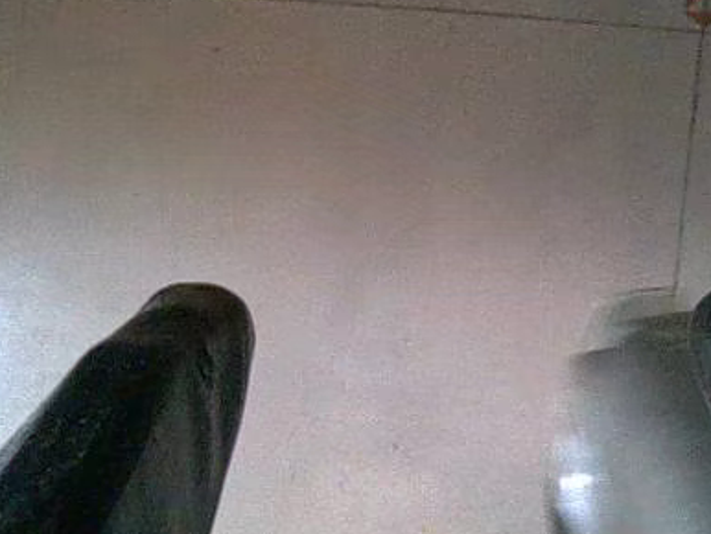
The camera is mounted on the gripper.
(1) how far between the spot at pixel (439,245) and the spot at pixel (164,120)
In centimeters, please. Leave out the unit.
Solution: 23.1
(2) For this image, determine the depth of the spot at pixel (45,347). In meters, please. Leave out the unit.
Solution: 0.595
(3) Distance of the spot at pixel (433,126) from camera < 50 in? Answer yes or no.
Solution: Yes.
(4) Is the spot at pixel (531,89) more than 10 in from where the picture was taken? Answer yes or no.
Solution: Yes.
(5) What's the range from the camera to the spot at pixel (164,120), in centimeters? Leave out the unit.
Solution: 59.0
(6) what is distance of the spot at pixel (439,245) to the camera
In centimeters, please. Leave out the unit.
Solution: 54.3
